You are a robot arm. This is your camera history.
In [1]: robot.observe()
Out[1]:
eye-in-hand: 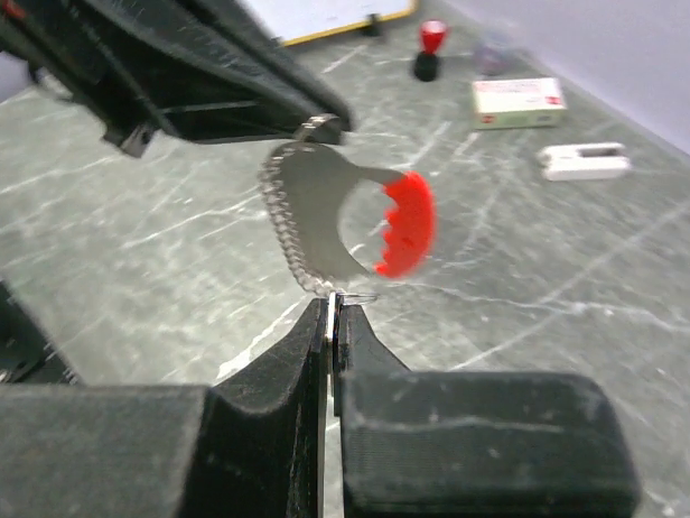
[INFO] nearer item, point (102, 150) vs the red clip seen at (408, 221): The red clip seen at (408, 221)
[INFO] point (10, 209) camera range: 54.3 cm
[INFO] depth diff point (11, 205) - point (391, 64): -8.9 cm
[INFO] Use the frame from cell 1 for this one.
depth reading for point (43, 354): 46.6 cm
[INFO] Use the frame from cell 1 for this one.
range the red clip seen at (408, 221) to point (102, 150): 50.0 cm
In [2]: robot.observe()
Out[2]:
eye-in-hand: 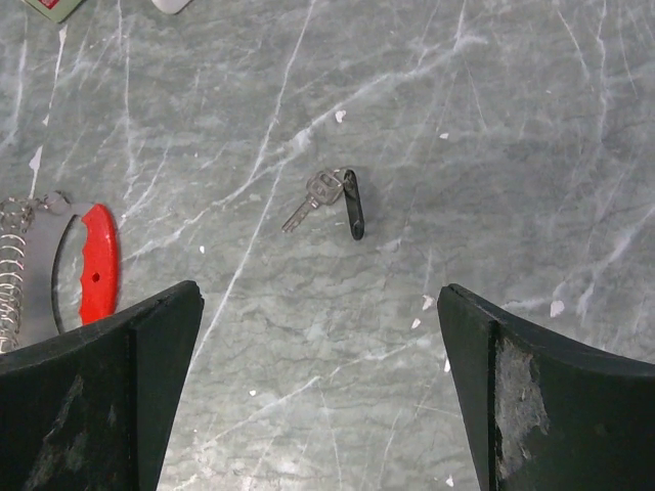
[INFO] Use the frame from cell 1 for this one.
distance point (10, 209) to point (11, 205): 0.5 cm
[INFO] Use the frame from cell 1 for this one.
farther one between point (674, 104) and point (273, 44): Point (674, 104)
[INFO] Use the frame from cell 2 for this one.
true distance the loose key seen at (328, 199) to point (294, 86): 9.6 cm
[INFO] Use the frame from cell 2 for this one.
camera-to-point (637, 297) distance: 23.8 cm
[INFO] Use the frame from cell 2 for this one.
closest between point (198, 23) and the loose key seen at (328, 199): The loose key seen at (328, 199)
